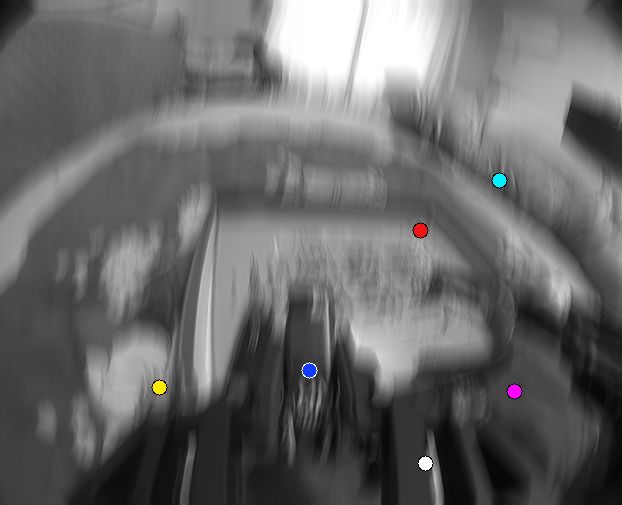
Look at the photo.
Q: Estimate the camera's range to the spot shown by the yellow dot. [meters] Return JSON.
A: {"answer_m": 0.125}
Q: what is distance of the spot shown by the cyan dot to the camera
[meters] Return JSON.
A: {"answer_m": 0.628}
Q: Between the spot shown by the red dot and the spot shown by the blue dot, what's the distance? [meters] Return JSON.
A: {"answer_m": 0.299}
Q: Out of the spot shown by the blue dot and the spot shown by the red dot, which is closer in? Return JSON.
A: {"answer": "spot shown by the blue dot"}
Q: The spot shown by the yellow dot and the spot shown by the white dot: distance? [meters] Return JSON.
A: {"answer_m": 0.153}
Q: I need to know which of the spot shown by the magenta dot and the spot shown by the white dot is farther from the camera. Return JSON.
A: {"answer": "spot shown by the magenta dot"}
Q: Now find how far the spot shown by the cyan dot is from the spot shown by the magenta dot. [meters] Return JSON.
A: {"answer_m": 0.713}
